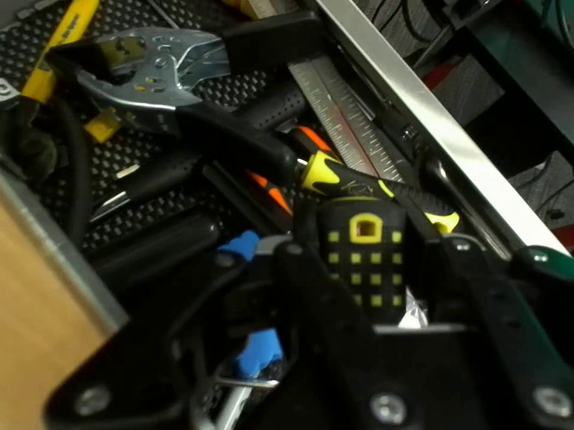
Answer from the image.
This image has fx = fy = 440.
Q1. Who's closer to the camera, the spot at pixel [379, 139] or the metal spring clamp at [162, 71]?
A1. The metal spring clamp at [162, 71] is closer to the camera.

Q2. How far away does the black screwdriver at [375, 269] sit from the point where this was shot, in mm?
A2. It's 144 millimetres away.

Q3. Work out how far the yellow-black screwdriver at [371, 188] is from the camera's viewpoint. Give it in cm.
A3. The depth is 24.4 centimetres.

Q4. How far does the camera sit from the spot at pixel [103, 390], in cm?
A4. 7.9 centimetres or so.

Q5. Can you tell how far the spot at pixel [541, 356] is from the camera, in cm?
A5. Roughly 7.7 centimetres.

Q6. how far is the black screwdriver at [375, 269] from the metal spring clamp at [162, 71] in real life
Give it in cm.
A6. It comes to 16.5 centimetres.

